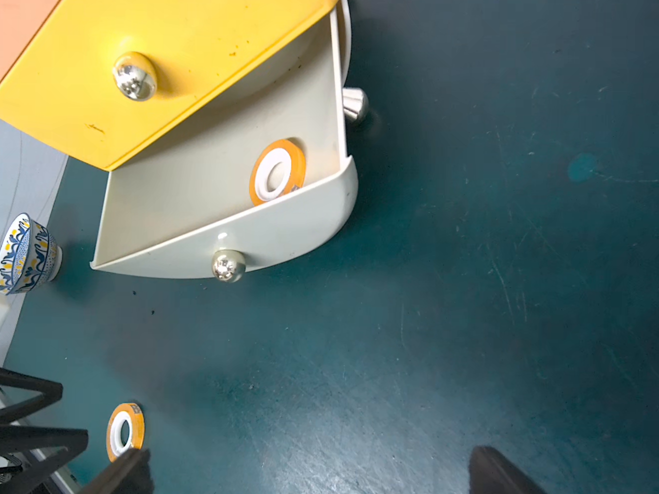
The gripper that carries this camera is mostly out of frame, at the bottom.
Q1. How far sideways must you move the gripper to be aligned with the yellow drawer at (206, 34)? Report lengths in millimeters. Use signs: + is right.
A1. -55

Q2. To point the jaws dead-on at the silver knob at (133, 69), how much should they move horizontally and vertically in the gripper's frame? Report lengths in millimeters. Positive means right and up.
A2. (-97, 103)

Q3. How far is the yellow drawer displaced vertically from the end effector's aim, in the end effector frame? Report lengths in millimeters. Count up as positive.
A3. 119

